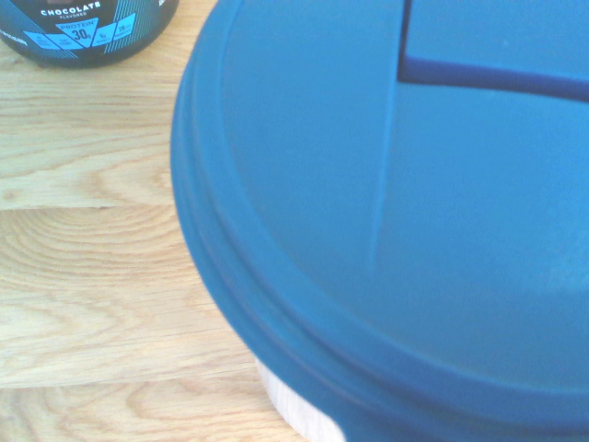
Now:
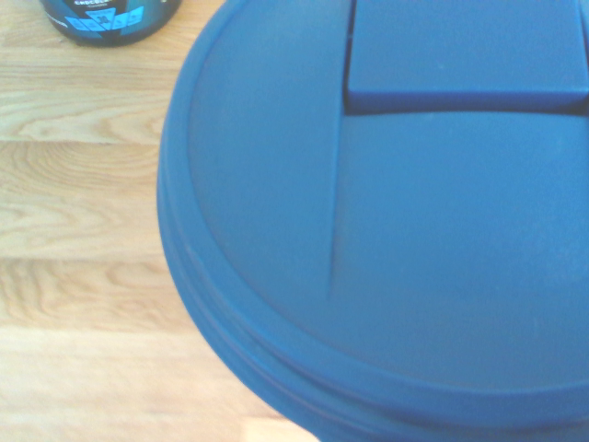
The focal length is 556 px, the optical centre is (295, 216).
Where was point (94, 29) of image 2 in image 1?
[67, 48]
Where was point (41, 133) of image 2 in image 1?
[5, 197]
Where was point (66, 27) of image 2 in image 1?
[25, 44]
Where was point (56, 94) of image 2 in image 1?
[20, 138]
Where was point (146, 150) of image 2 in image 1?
[159, 213]
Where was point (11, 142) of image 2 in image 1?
out of view
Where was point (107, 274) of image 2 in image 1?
[128, 404]
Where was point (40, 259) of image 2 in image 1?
[28, 388]
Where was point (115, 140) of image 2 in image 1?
[113, 201]
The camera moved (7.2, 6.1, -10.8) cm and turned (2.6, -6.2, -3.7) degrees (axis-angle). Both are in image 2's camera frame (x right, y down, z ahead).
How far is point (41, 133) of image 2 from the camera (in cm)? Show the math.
Same point in image 1: (5, 197)
Lens distortion: small
Without the rotation = (5, 197) rotated by (-2.6, 6.2, 3.7) degrees = (79, 207)
Parallax in y = 207 - 133 = 74 px
Pixels from centre = 207 - 216 = -9 px
Depth = (focal length * move down - pixels from centre * move ahead) / parallax = (556 * 6.1 - (-9) * (-10.8)) / 74 = (3391.6 - 97.2) / 74 = 3294.4 / 74 = 44.5 cm
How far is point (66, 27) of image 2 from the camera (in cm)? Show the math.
Same point in image 1: (25, 44)
Lens distortion: small
Without the rotation = (25, 44) rotated by (-2.6, 6.2, 3.7) degrees = (109, 64)
Parallax in x = 109 - 66 = 43 px
Pixels from centre = 109 - 295 = -186 px
Depth = (focal length * move right - pixels from centre * move ahead) / parallax = (556 * 7.2 - (-186) * (-10.8)) / 43 = (4003.2 - 2008.8) / 43 = 1994.4 / 43 = 46.4 cm
